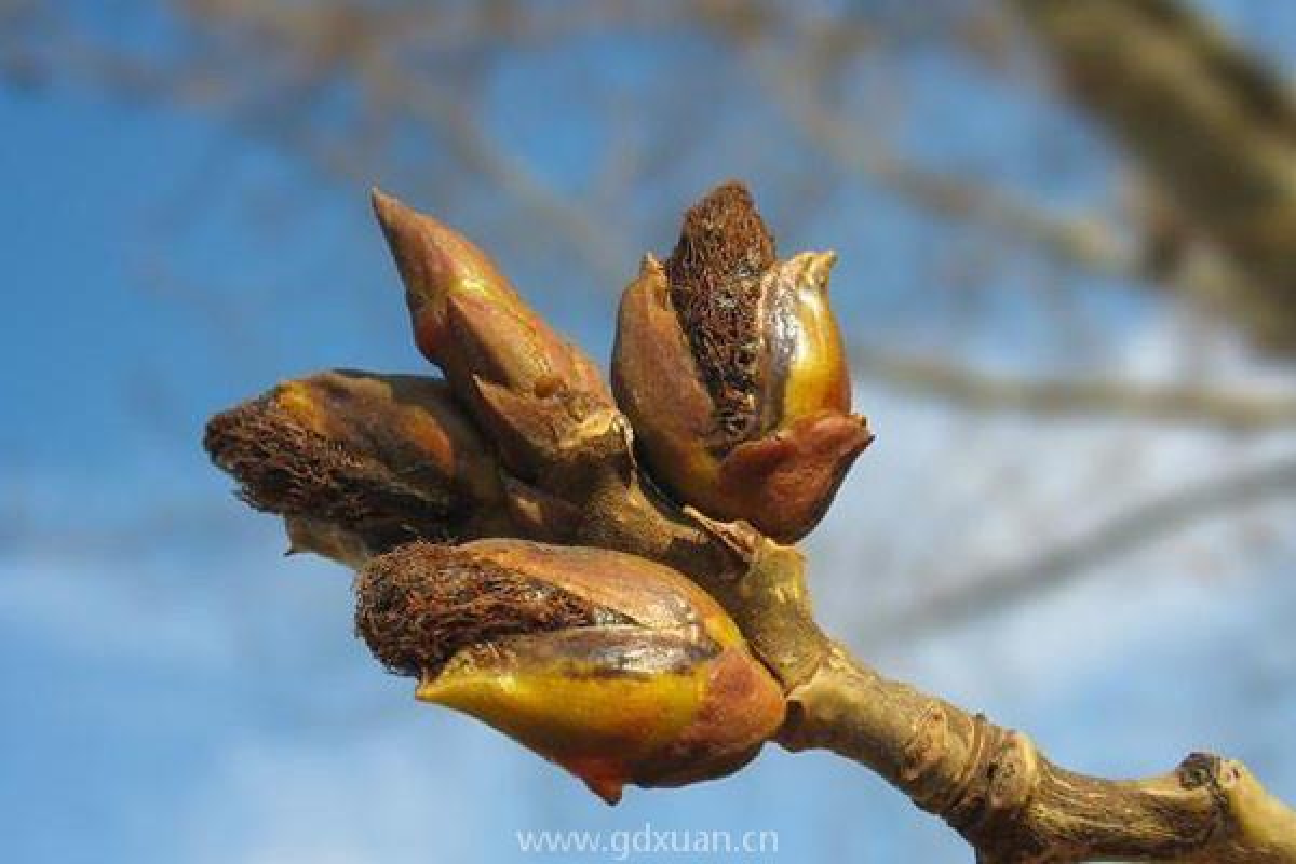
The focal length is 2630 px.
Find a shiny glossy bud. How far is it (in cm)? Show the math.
Pixel: (573, 657)
Edge pixels: (357, 584), (776, 726)
Size in pixels = √((776 - 357)² + (726 - 584)²) = 442 px
Real size ≈ 1.6 cm
Depth = focal length × real size / size in pixels = 2630 × 1.6 / 442 = 9.5 cm
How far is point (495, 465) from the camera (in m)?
0.101
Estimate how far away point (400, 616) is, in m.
0.095
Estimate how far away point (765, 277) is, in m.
0.102
